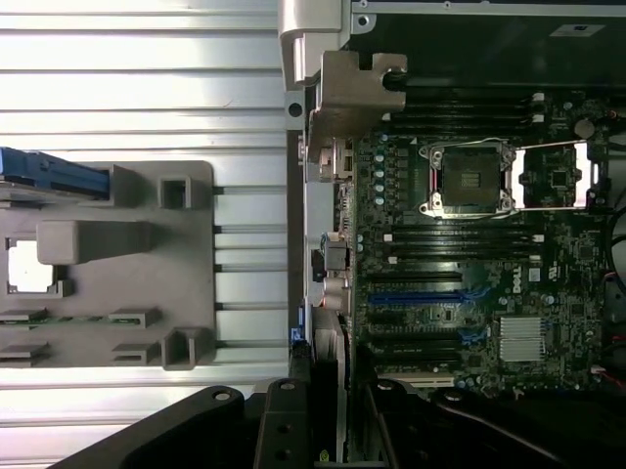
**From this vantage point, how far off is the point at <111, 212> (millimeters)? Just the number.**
384

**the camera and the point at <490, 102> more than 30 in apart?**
No

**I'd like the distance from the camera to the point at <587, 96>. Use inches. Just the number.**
14.9

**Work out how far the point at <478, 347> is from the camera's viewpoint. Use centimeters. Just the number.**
38.5

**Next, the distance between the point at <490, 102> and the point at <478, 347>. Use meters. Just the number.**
0.243

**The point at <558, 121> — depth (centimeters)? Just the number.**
37.9

